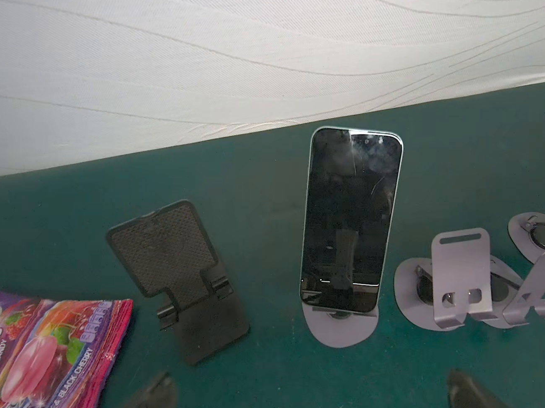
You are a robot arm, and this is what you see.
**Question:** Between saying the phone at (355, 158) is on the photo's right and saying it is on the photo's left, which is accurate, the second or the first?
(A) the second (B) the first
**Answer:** (B) the first

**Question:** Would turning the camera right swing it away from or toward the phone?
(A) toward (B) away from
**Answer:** (A) toward

